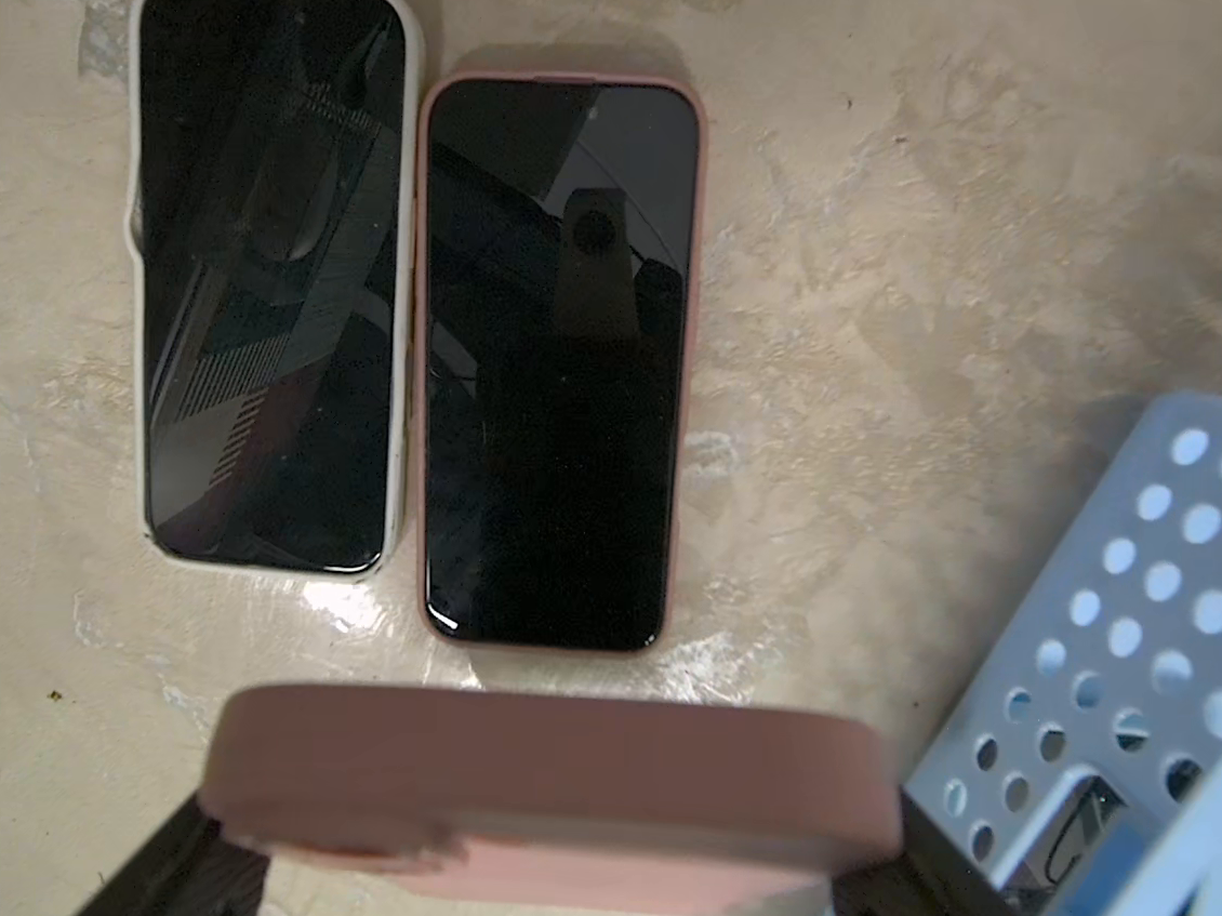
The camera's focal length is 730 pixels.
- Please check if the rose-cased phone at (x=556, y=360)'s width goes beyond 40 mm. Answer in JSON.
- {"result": true}
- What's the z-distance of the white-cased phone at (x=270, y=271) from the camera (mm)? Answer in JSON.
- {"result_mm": 194}
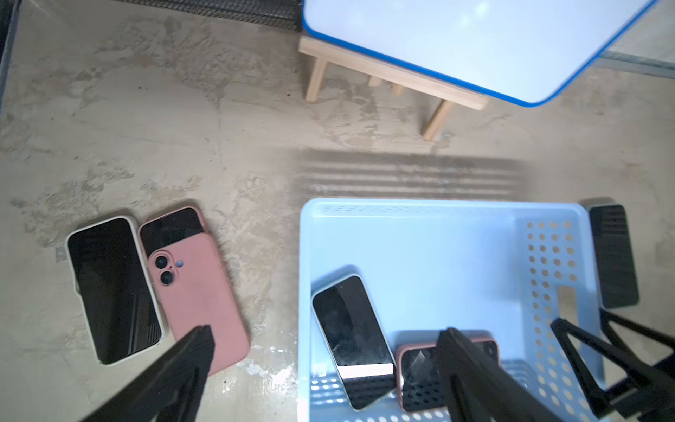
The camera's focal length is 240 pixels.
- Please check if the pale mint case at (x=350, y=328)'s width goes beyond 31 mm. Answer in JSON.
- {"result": true}
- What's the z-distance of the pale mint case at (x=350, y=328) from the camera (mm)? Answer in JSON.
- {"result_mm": 296}
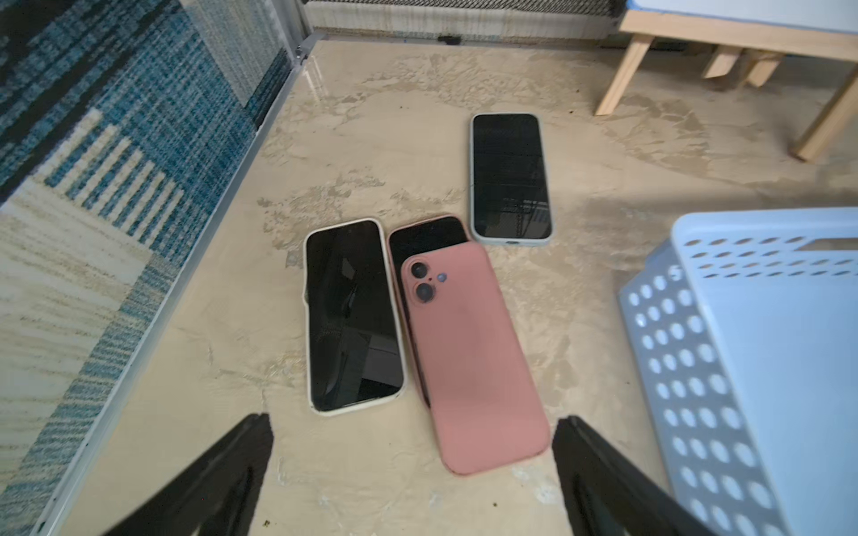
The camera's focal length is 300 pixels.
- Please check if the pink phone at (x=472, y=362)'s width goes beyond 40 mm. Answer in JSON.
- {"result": true}
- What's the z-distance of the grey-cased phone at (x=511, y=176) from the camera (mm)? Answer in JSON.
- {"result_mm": 287}
